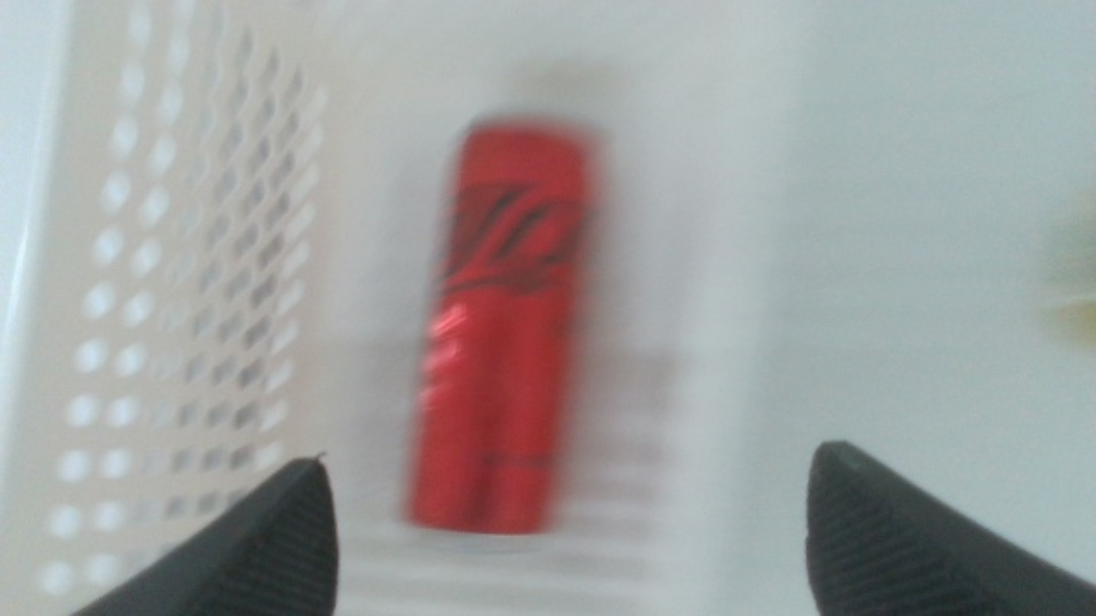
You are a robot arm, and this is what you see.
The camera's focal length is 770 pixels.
Input: Depth estimate for the red drink can at column 499, row 325, please. Give it in centimetres. Just the number.
Output: 25.4
Input: What width must the gripper clear to close on the red drink can at column 499, row 325 (centimetres)? Just the number.
Output: 4.7
Input: How far does the red drink can at column 499, row 325 extend at its longest (centimetres)? Just the number.
Output: 13.4
